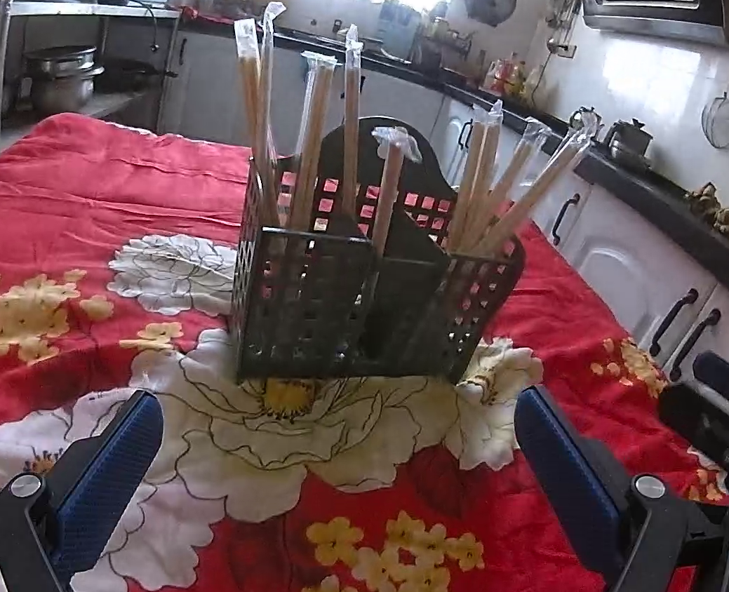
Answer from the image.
Operator: Estimate the real-world distance between the red floral cloth located at (53, 226) and the surface at (589, 368).
[A] 0.52 meters [B] 0.27 meters
Robot: [A]
Operator: Report the point-to-point distance between the surface at (377, 242) and the surface at (624, 345).
[A] 0.19 meters [B] 0.72 meters [C] 0.37 meters
Robot: [C]
Operator: the camera and the surface at (206, 228) more than 0.2 meters apart?
[A] No [B] Yes
Robot: [B]
